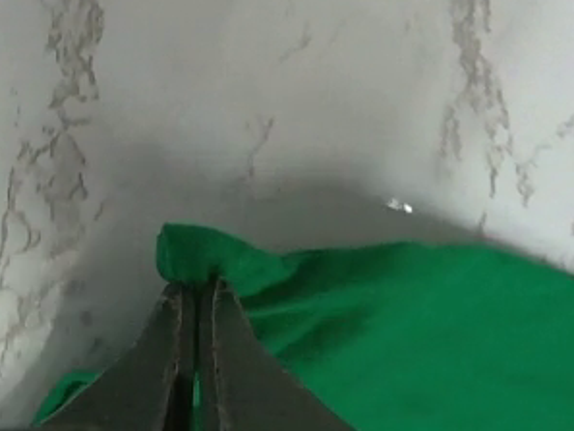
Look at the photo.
Prompt: Find the depth of the spot at pixel (213, 424). Give it in centimetres.
Response: 8.0 centimeters.

Prompt: Find the depth of the spot at pixel (306, 201). Give it in centimetres.
Response: 18.4 centimeters.

Prompt: Find the depth of the spot at pixel (302, 300). Give it in centimetres.
Response: 18.6 centimeters.

Prompt: Find the depth of the spot at pixel (259, 142). Give it in centimetres.
Response: 17.4 centimeters.

